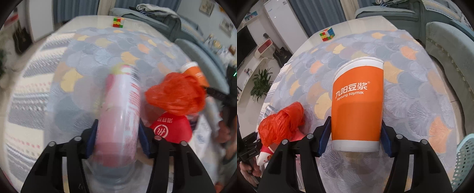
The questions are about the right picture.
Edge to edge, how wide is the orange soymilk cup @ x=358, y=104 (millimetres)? 60mm
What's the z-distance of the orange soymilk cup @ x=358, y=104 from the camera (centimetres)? 8.8cm
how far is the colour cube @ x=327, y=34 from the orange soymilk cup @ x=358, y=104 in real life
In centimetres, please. 46.2cm
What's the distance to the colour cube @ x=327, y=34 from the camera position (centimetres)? 38.0cm
